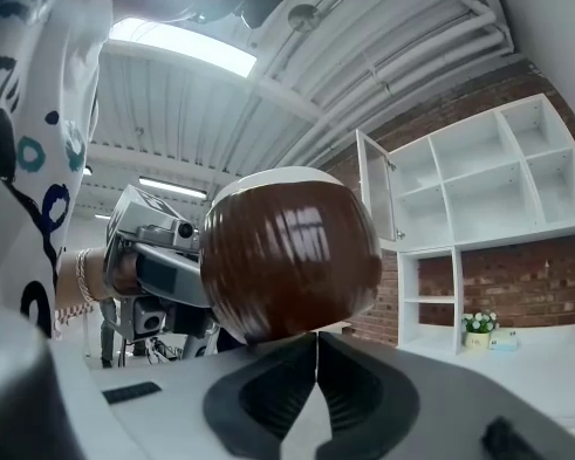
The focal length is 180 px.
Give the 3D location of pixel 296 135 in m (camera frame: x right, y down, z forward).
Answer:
(0.098, -1.273, 2.245)

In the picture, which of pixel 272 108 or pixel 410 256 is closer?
pixel 410 256

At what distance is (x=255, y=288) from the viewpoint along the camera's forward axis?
86 millimetres

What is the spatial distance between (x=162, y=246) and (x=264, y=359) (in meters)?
0.163

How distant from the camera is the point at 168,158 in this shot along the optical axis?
2765 mm

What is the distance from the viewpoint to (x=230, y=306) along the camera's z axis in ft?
0.307

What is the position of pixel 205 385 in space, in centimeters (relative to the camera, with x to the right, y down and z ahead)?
(-2.9, 5.0, 4.4)

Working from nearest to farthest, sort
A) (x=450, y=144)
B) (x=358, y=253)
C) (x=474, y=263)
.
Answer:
(x=358, y=253) → (x=474, y=263) → (x=450, y=144)

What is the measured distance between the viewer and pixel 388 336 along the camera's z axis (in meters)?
1.042

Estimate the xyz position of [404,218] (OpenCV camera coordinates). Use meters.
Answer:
(0.700, -0.082, 0.923)

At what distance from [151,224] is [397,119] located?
189.5 centimetres

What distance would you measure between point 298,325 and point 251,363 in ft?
0.106

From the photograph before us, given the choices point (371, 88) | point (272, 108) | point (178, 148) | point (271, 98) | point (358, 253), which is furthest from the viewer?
point (178, 148)

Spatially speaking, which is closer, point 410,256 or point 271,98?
point 410,256

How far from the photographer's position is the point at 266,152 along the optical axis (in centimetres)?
264.9

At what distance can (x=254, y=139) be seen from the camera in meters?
2.399

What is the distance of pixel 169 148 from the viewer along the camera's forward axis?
8.356ft

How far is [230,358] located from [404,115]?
192.6cm

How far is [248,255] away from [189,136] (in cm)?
298.9

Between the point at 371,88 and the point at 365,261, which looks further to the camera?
the point at 371,88

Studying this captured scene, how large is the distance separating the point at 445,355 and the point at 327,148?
6.811 ft

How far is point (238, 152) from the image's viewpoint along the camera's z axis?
2.692 metres

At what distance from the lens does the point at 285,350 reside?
7.7 centimetres
